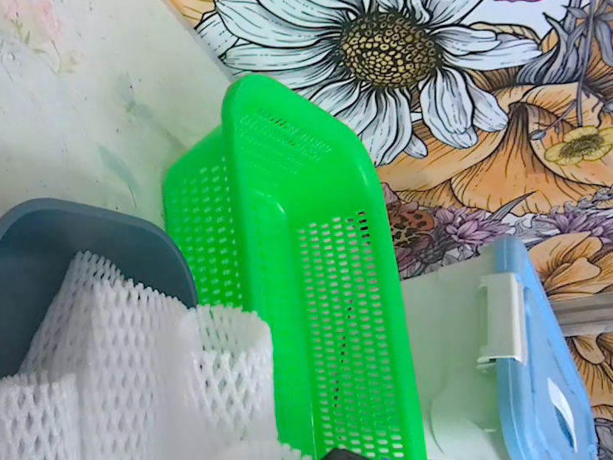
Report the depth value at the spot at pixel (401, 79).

26.4 in

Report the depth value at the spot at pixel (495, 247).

26.3 in

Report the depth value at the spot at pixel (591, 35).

25.1 in

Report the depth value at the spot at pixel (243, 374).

9.9 in

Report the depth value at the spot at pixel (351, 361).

22.9 in

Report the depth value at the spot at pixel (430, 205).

33.0 in

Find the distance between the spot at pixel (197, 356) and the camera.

9.9 in

